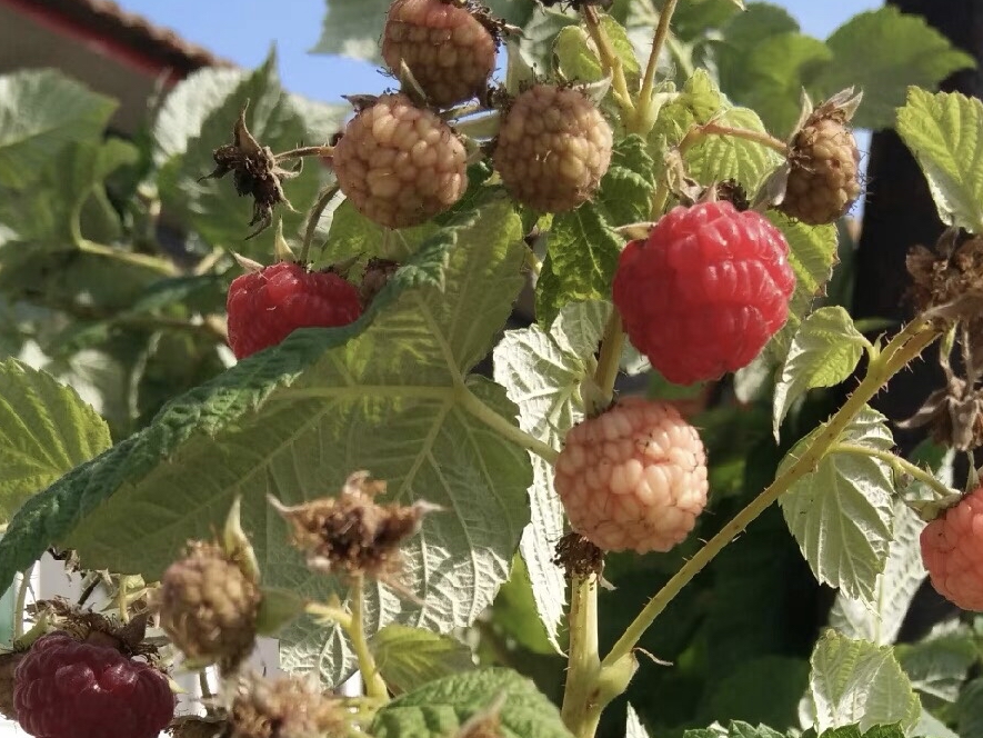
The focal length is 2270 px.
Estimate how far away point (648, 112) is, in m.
0.271
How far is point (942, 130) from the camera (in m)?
0.270
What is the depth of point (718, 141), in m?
0.282
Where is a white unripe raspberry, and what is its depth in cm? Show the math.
Position in the image: (634, 477)
Edge pixels: (588, 540), (680, 412)
Size in pixels = √((680 - 588)² + (540 - 412)²) = 158 px
Actual size ≈ 1.7 cm
Depth = focal length · actual size / size in pixels = 2270 · 1.7 / 158 = 24.4 cm
